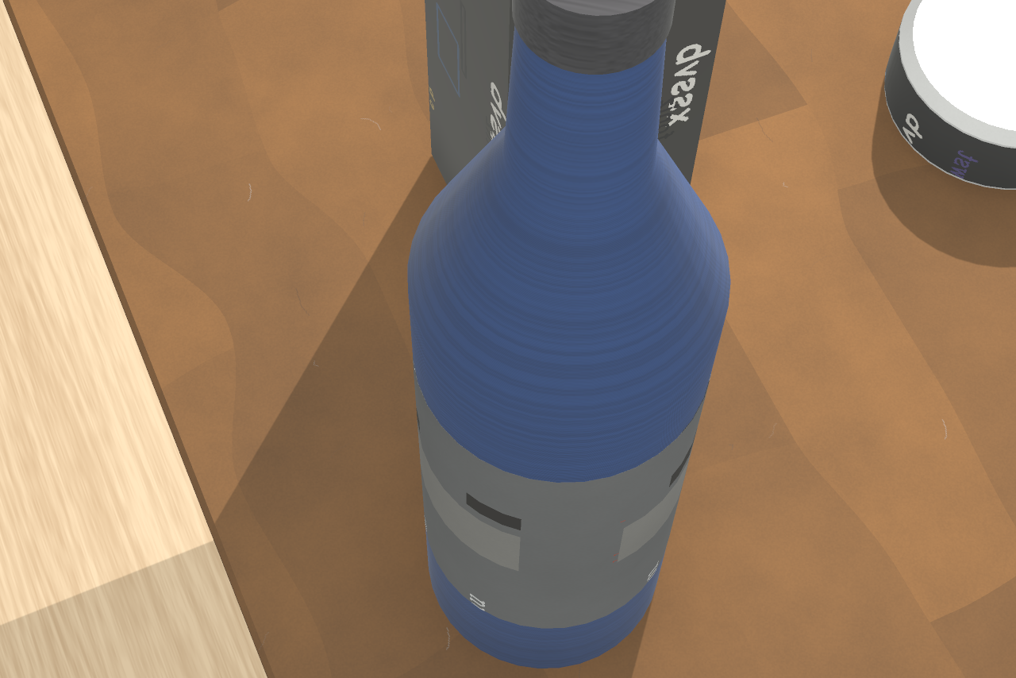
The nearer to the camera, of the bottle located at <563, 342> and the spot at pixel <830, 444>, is the bottle located at <563, 342>.
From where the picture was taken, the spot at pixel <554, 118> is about 33.4cm away.
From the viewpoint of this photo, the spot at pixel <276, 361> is 60.9cm away.
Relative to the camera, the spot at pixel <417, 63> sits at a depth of 67.0cm.
